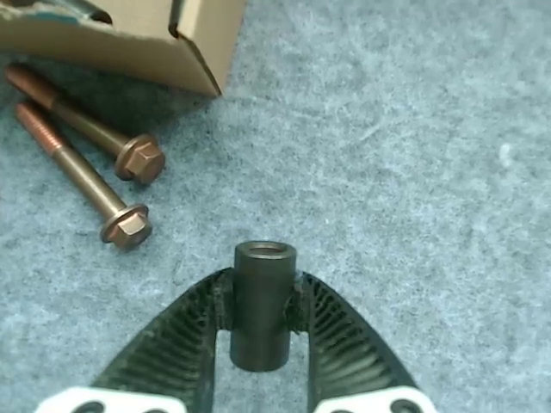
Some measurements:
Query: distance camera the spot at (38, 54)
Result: Approx. 160 millimeters
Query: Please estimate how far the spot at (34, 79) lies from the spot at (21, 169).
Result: Approx. 37 millimeters
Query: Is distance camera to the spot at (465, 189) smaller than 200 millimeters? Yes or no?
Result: Yes
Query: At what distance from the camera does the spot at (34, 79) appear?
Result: Approx. 156 millimeters
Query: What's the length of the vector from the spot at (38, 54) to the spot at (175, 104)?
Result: Approx. 60 millimeters
